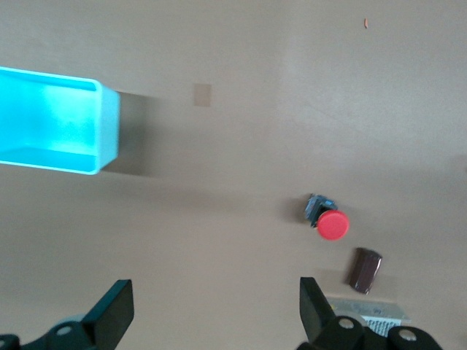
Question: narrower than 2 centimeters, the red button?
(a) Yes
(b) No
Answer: (b) No

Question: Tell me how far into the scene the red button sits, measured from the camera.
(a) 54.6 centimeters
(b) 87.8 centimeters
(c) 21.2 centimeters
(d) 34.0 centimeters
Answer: (d) 34.0 centimeters

